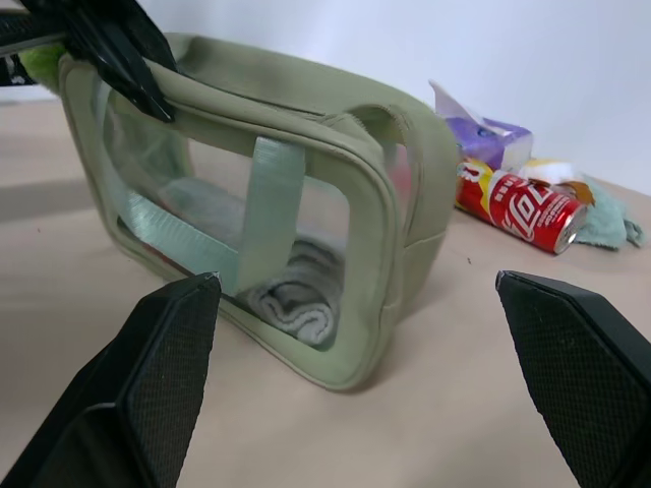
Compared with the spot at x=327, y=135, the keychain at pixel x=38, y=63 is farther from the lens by 87 mm.
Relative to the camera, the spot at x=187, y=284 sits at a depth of 89 mm.
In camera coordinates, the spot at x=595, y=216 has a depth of 439 mm.
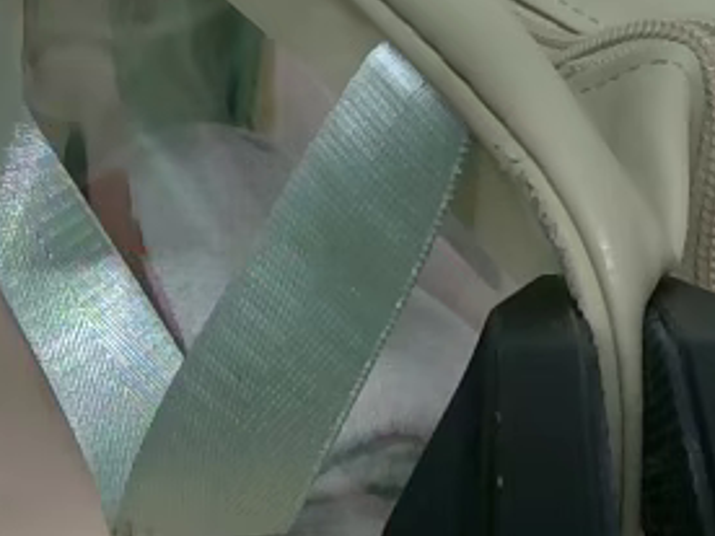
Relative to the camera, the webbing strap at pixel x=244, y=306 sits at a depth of 131 mm.
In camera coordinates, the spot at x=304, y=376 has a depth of 131 mm.
